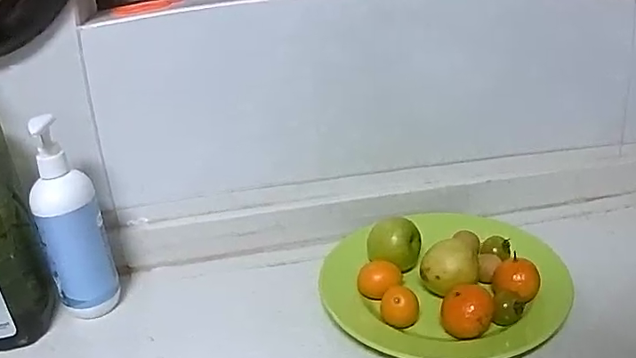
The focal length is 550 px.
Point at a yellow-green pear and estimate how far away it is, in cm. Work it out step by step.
Location: (449, 266)
Edges: (419, 278), (475, 254)
Span in the image = √((475 - 419)² + (278 - 254)²) = 61 px
Real span ≈ 5.1 cm
Depth = focal length · real span / span in the image = 550 · 5.1 / 61 = 46.0 cm
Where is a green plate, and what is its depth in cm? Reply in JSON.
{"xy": [548, 305], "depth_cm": 42.8}
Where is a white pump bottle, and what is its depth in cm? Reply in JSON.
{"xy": [71, 232], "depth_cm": 42.6}
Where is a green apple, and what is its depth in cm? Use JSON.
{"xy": [394, 242], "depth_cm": 48.2}
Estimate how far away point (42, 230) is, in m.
0.422
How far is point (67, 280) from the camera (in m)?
0.444
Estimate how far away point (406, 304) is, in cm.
42.7
